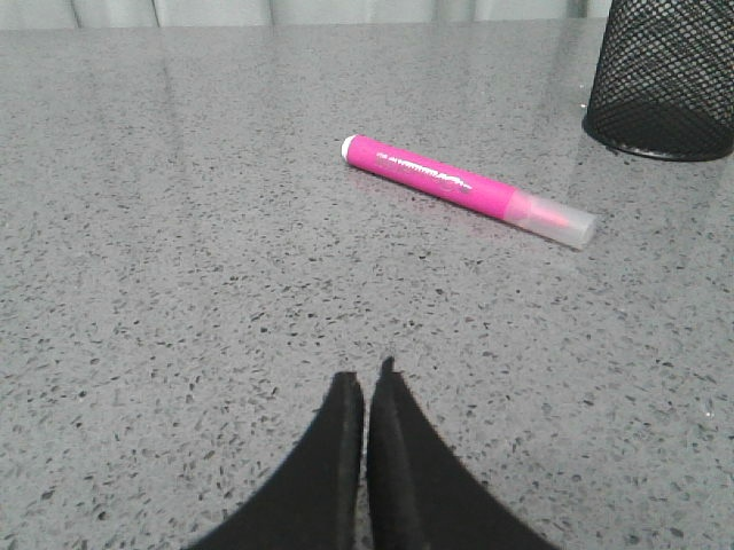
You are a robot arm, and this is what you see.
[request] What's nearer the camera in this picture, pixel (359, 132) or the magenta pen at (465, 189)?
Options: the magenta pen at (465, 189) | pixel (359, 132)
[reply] the magenta pen at (465, 189)
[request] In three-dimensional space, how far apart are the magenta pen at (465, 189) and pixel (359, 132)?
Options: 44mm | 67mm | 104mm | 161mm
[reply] 104mm
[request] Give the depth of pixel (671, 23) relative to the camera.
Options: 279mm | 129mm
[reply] 279mm
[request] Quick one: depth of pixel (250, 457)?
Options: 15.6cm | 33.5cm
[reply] 15.6cm
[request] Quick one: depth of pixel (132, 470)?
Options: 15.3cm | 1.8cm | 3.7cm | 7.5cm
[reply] 15.3cm
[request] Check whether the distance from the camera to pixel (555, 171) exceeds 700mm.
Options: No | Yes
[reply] No
